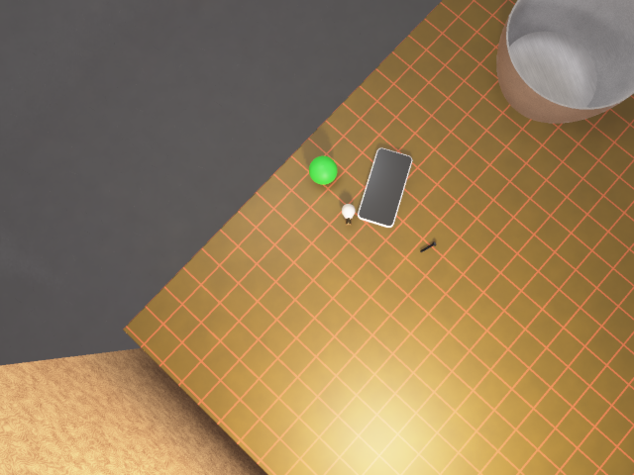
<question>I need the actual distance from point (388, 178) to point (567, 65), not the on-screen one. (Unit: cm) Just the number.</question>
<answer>42</answer>
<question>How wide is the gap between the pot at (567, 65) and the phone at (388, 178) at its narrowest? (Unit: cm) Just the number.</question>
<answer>21</answer>
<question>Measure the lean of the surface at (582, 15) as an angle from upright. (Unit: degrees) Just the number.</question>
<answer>16</answer>
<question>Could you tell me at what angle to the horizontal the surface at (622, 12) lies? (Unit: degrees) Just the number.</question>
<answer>84</answer>
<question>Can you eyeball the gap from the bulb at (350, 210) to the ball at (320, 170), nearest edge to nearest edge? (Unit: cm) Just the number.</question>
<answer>5</answer>
